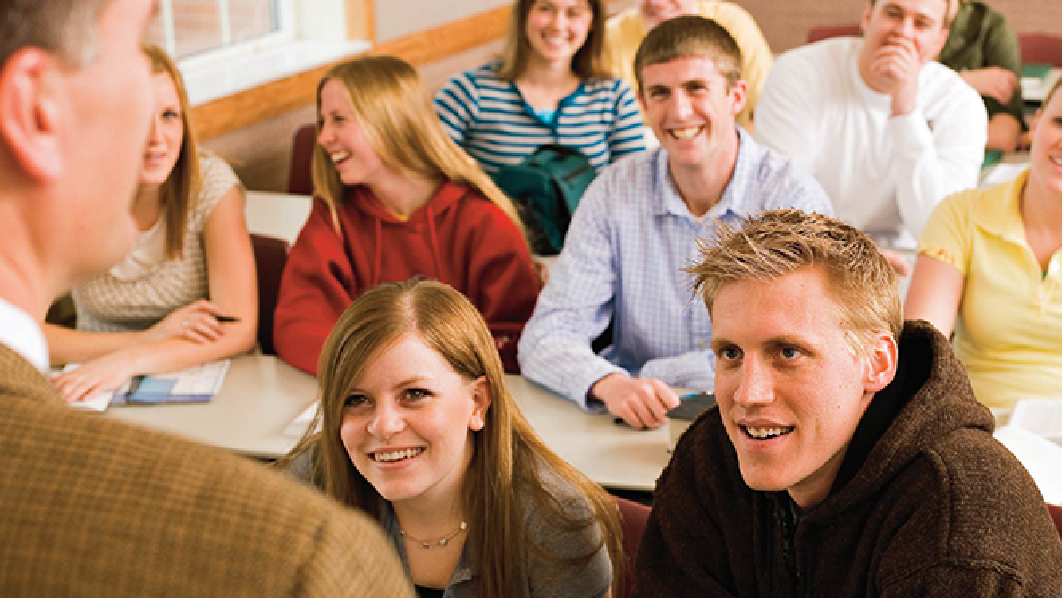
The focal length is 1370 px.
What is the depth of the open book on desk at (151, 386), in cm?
275.8
